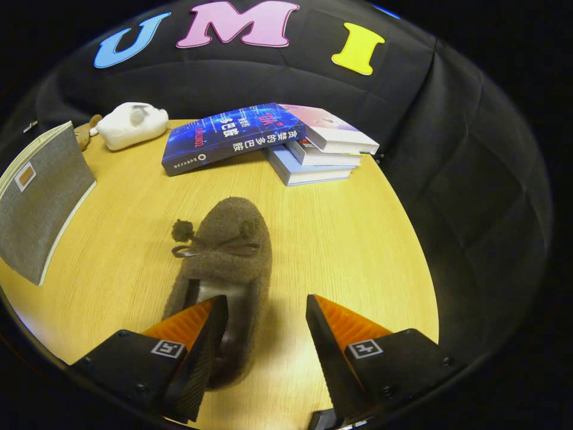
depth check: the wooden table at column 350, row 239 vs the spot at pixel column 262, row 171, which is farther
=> the spot at pixel column 262, row 171
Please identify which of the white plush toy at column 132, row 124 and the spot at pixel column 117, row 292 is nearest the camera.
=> the spot at pixel column 117, row 292
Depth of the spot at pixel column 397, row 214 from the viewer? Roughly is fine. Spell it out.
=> thirty-six centimetres
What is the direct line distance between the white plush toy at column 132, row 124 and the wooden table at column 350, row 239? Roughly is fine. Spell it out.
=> fifty-three centimetres
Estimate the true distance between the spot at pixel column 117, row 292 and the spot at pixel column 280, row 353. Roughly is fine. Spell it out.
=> twenty-two centimetres
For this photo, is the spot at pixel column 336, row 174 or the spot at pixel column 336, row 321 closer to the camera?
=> the spot at pixel column 336, row 321
